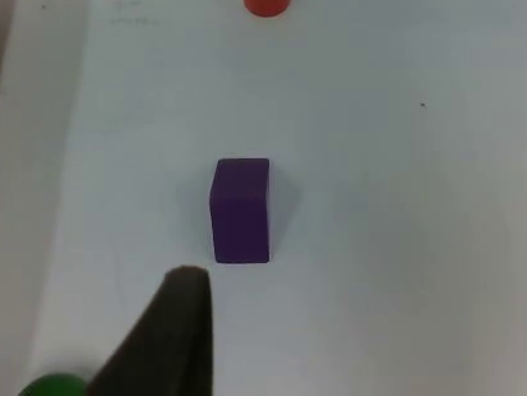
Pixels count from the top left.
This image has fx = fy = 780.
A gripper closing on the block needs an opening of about 0.028 meters.
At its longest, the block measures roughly 0.058 meters.
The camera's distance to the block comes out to 0.387 meters.
